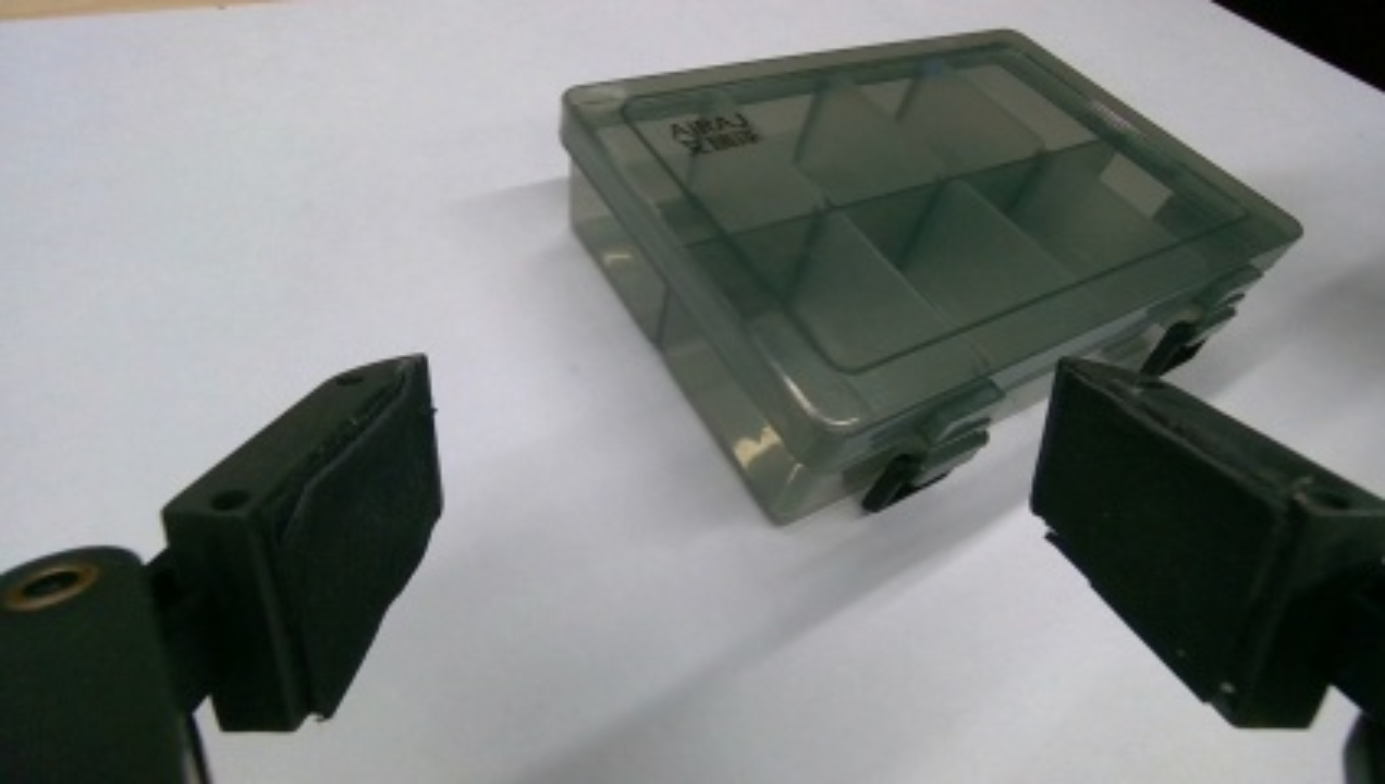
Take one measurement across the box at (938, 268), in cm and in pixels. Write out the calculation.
Real size: about 21.2 cm
Endpoints: (631, 310), (1291, 221)
Apparent size = sqrt((1291 - 631)^2 + (310 - 221)^2) = 666 px
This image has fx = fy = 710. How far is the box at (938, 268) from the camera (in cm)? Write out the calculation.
Depth = focal length * real size / apparent size = 710 * 21.2 / 666 = 22.6 cm
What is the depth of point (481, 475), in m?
0.18
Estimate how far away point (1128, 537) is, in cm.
8.1
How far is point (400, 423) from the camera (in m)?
0.09
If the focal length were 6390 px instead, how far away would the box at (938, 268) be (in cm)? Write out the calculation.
Depth = focal length * real size / apparent size = 6390 * 21.2 / 666 = 203.4 cm
